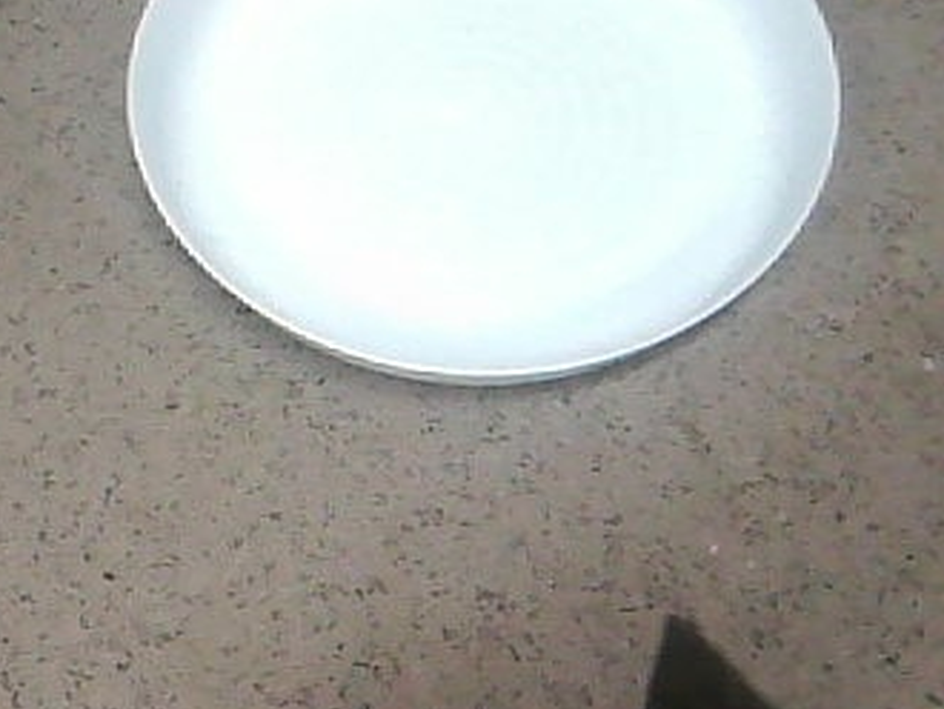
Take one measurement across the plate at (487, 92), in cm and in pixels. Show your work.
Real size ≈ 18.3 cm
Opposite edges: (130, 102), (839, 102)
Size in pixels = 839 - 130 = 709 px
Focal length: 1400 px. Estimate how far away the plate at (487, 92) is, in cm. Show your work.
Depth = focal length · real size / size in pixels = 1400 · 18.3 / 709 = 36.1 cm
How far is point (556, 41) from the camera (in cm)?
39.0
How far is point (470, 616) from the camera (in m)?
0.319
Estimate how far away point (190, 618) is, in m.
0.321
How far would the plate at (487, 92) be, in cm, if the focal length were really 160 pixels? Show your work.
Depth = focal length · real size / size in pixels = 160 · 18.3 / 709 = 4.1 cm
